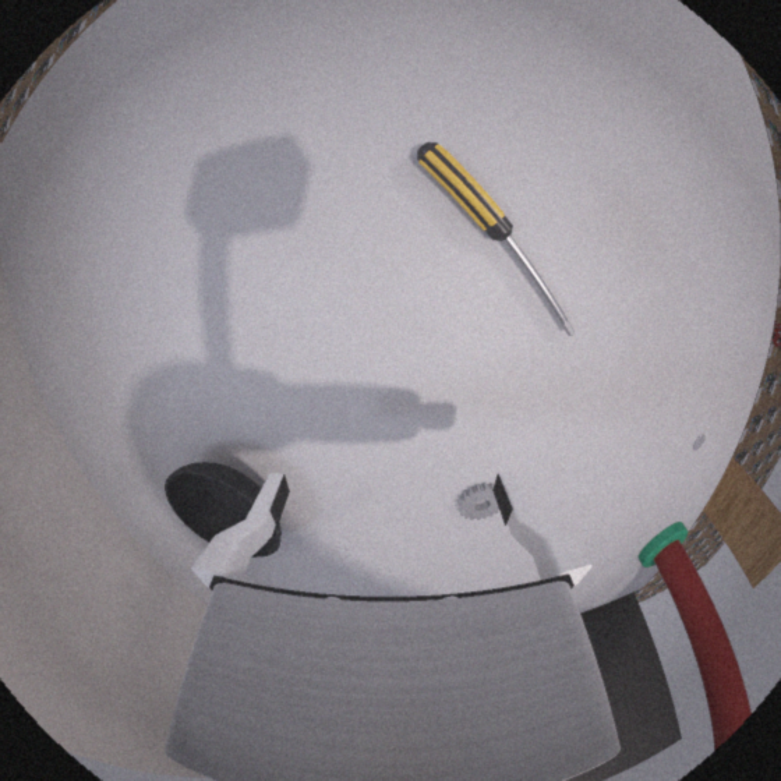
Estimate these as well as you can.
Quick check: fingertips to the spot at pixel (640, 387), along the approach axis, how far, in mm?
56 mm
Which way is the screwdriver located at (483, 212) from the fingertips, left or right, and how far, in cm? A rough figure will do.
4 cm to the right
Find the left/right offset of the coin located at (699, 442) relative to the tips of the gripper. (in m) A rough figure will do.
0.33 m to the right
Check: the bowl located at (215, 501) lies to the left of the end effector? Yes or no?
Yes
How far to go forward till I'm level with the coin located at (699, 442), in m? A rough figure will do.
0.05 m
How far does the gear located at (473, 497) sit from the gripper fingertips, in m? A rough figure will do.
0.11 m
